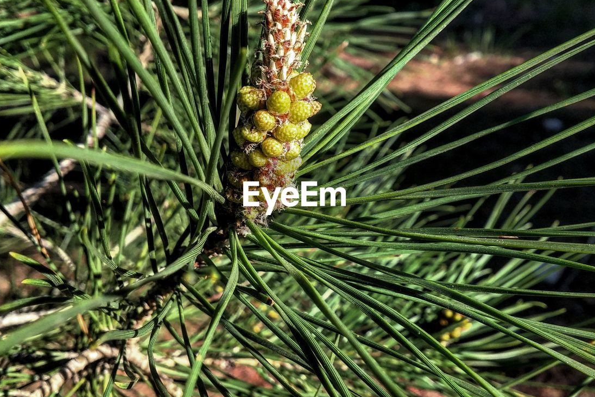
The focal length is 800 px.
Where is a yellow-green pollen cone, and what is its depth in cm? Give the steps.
Location: (272, 111)
Opposite edges: (255, 221), (291, 2)
Apparent span = √((291 - 255)² + (221 - 2)²) = 222 px
Physical span ≈ 6.0 cm
Distance from the camera = focal length × physical span / apparent span = 800 × 6.0 / 222 = 21.6 cm
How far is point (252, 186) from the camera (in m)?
0.23
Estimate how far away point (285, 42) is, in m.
0.21
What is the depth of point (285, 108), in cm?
21.0
